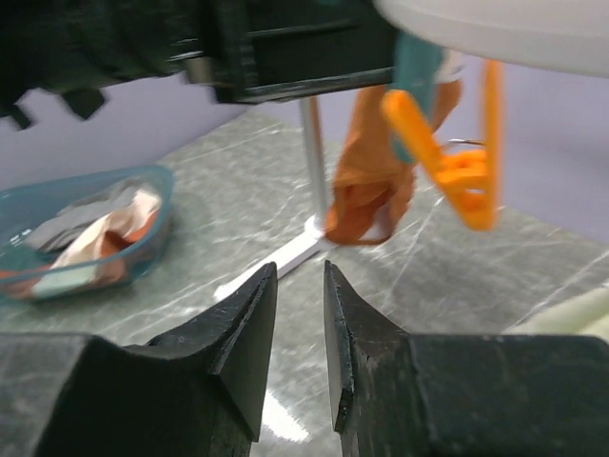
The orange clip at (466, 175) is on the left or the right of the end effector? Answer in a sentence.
In the photo, the orange clip at (466, 175) is found to the right of the gripper.
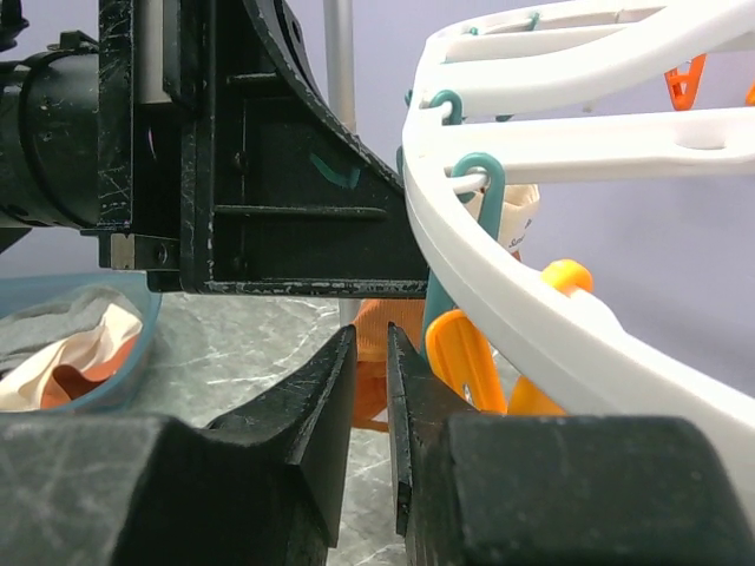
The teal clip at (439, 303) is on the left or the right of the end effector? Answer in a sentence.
In the photo, the teal clip at (439, 303) is found to the right of the gripper.
